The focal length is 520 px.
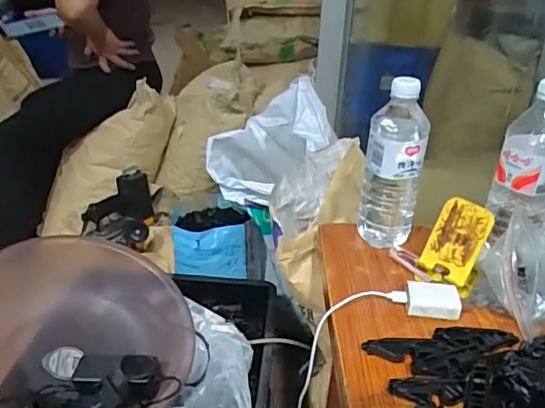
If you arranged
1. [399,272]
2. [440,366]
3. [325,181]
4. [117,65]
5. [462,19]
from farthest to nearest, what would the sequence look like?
[462,19], [117,65], [325,181], [399,272], [440,366]

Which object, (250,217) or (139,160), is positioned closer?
(250,217)

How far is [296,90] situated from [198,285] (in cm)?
45.4

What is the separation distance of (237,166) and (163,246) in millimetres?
347

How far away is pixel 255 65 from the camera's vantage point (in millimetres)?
1922

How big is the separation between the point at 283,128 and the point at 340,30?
356mm

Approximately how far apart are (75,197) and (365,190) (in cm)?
104.3

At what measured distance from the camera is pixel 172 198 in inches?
56.44

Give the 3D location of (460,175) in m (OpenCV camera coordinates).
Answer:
(0.594, -0.089, 1.635)

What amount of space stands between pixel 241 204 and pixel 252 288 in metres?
0.178

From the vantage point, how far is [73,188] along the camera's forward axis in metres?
1.447

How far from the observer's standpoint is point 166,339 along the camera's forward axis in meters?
0.947

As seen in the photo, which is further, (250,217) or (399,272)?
(250,217)

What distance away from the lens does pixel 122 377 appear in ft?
2.562

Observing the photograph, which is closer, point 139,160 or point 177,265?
point 177,265

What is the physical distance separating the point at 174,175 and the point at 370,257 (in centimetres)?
97.5

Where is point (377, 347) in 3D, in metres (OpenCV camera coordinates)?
(0.100, 0.137, 0.493)

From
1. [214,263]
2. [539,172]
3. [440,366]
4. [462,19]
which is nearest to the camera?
[440,366]

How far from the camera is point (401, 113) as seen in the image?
60.3cm

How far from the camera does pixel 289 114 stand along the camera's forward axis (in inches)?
43.53

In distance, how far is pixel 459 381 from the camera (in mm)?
452

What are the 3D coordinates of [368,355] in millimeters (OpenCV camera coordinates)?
(91, 144, 493)

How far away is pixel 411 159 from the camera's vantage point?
23.42 inches
